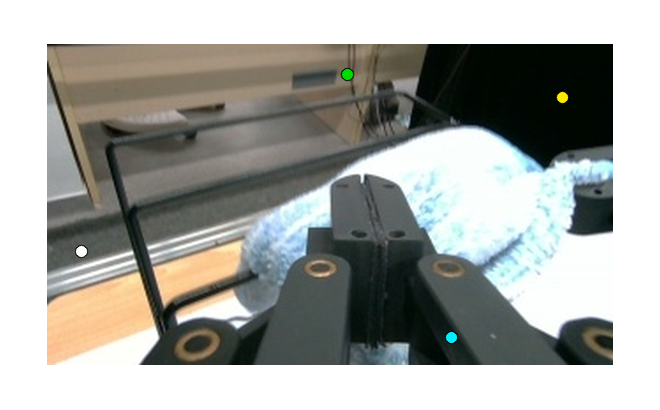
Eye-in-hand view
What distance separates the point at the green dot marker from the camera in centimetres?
167.1

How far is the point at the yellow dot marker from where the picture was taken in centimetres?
134.5

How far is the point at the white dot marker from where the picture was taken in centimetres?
121.6

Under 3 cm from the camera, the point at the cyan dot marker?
No

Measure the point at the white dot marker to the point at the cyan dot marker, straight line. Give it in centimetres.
142.2

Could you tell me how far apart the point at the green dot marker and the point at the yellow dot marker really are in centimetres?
83.8

